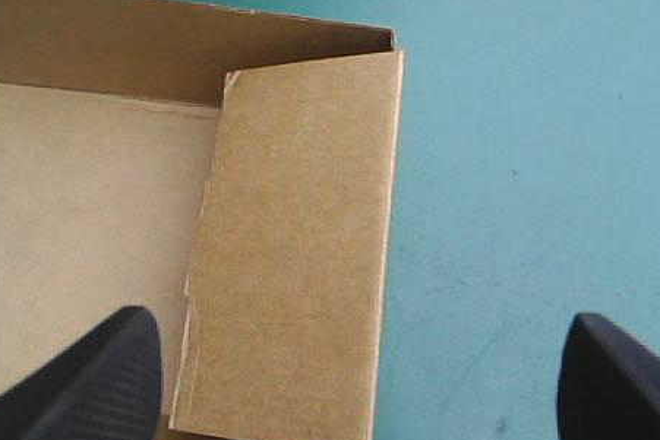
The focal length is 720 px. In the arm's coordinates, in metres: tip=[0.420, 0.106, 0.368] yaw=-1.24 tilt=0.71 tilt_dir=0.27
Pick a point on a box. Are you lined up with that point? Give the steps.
Box: at (100, 152)
Spot straight below the gripper: (332, 399)
Gap right in the picture: about -0.132 m
Gap up in the picture: about 0.136 m
Picture right, in the arm's axes = (cos(yaw), sin(yaw)) = (cos(-1.24), sin(-1.24)) = (0.325, -0.946)
Picture up, in the arm's axes = (-sin(yaw), cos(yaw)) = (0.946, 0.325)
Move = gap right * picture right + gap up * picture up = -0.132 * (0.325, -0.946) + 0.136 * (0.946, 0.325) = (0.086, 0.169) m
Target = tip + move = (0.420, 0.106) + (0.086, 0.169) = (0.506, 0.275) m
Length of the move = sqrt(0.086^2 + 0.169^2) = 0.190 m
Lined up (within 0.02 m)? 0.190 >= 0.02, so no
